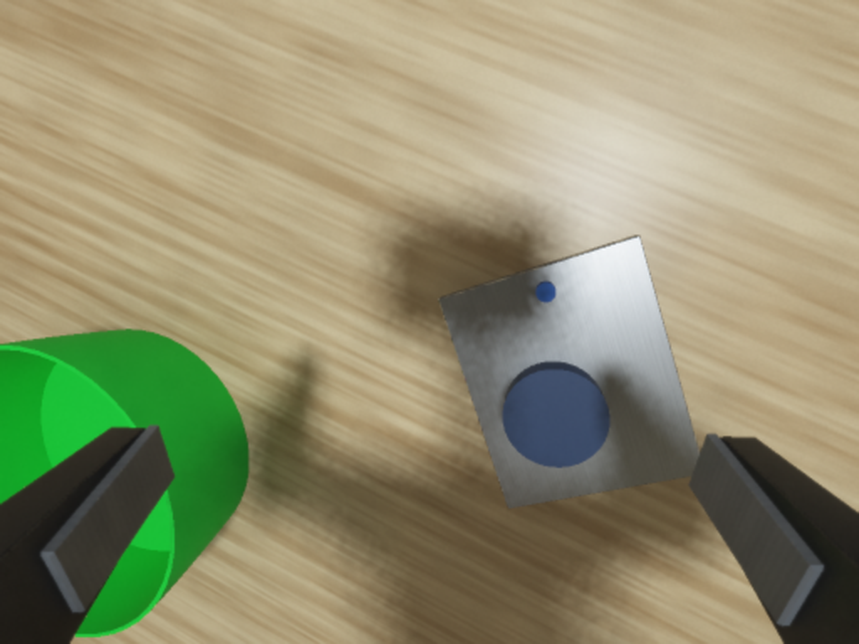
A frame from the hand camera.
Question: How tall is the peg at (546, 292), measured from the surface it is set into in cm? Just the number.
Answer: 0.7

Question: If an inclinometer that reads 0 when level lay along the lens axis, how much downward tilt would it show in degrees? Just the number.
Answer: 73

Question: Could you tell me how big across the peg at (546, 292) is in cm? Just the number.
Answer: 0.7

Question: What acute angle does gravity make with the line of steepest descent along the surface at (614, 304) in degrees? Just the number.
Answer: 90

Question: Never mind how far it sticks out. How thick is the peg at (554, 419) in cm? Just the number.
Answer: 3.7

